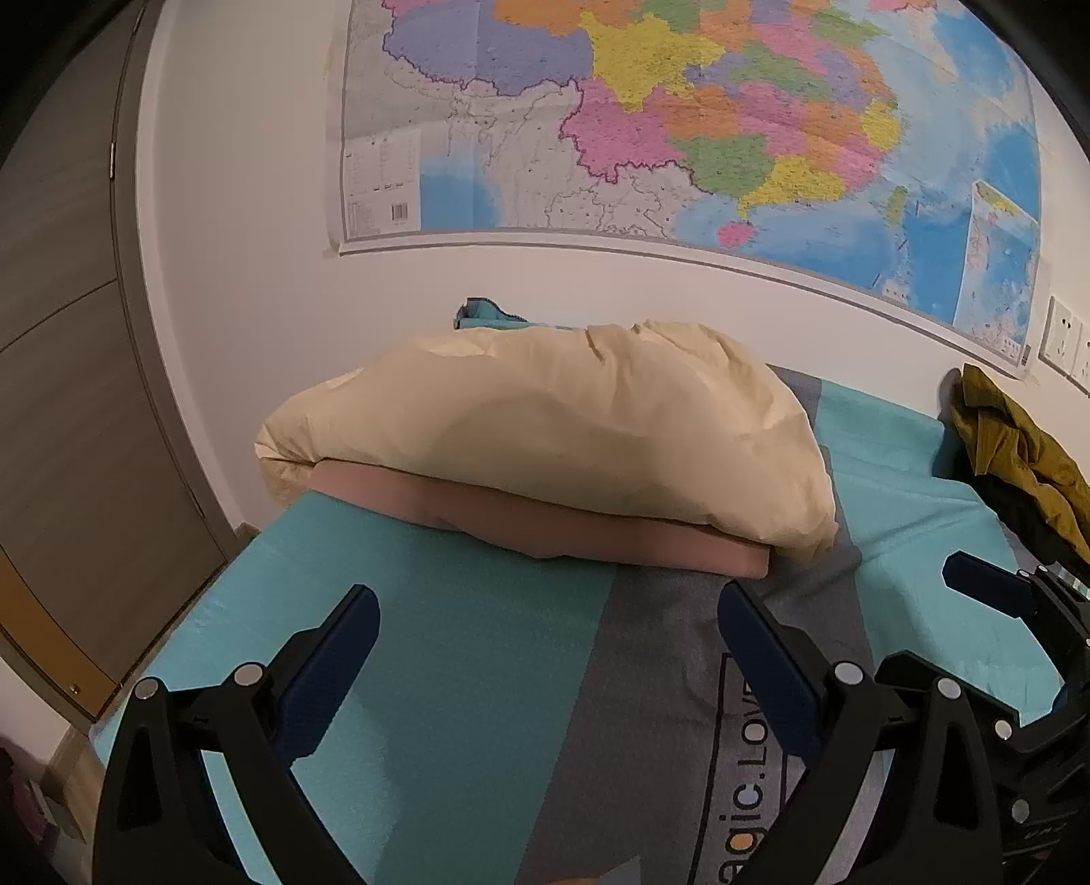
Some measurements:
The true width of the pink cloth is 0.03 m.
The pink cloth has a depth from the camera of 0.23 m.
